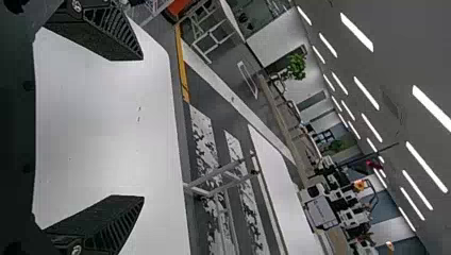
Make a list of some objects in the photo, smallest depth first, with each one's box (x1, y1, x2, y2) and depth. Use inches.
1. white metal frame: [179, 0, 236, 64]; 158.0 in
2. green potted plant: [323, 137, 356, 155]; 400.1 in

